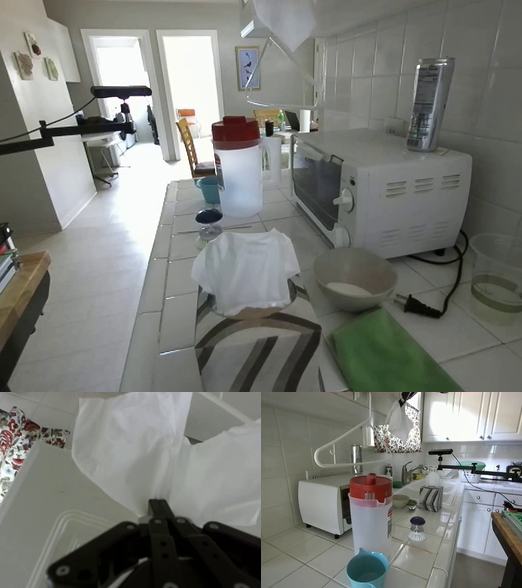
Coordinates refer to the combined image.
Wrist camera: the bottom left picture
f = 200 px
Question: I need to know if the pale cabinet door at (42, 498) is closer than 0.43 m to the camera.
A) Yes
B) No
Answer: A

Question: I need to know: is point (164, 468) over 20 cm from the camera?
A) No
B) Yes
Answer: A

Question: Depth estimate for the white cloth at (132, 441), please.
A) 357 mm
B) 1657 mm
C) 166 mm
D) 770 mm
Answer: C

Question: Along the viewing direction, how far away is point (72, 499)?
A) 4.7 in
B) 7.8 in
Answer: B

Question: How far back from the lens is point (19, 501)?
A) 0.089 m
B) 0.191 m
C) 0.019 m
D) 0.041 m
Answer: B

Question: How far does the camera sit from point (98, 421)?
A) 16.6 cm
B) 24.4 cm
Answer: A

